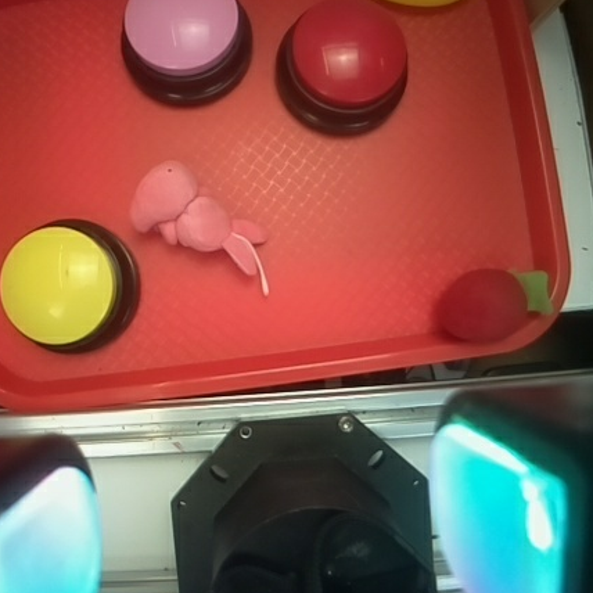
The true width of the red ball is 53 mm.
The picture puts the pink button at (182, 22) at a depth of 271 mm.
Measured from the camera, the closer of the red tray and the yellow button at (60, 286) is the yellow button.
